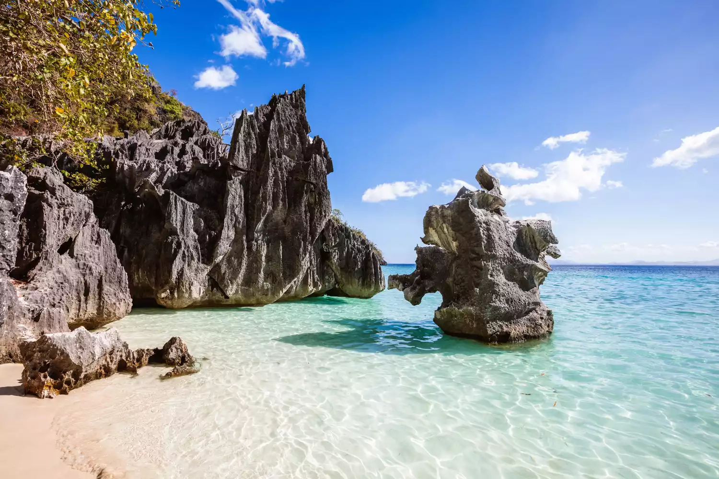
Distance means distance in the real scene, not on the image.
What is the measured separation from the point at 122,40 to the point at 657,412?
8502 mm

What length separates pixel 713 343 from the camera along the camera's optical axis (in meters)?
7.31

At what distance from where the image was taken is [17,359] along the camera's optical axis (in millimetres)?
5043

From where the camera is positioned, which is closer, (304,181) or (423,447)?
(423,447)

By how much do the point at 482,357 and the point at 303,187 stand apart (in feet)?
33.9

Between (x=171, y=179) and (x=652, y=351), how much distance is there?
15133 millimetres

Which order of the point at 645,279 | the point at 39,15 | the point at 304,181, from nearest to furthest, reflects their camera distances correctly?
the point at 39,15, the point at 304,181, the point at 645,279

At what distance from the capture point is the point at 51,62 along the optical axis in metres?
3.81

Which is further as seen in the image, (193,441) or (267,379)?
(267,379)

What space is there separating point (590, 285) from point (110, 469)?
31363 millimetres

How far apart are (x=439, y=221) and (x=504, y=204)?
6.55 feet

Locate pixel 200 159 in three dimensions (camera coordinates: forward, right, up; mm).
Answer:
(13695, -6730, 3390)

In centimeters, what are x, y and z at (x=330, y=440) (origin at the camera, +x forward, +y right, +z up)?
(350, -31, -218)

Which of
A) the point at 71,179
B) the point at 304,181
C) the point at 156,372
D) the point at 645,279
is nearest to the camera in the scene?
the point at 156,372

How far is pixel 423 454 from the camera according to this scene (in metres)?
3.32

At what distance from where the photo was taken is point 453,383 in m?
5.06

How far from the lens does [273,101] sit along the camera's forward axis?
14703 millimetres

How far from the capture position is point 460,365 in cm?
592

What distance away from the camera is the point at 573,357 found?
21.1 ft

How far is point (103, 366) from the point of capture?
4914 millimetres

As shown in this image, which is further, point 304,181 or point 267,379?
point 304,181

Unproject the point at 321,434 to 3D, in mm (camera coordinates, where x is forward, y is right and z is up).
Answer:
(3625, -426, -2178)

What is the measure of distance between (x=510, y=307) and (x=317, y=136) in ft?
37.3
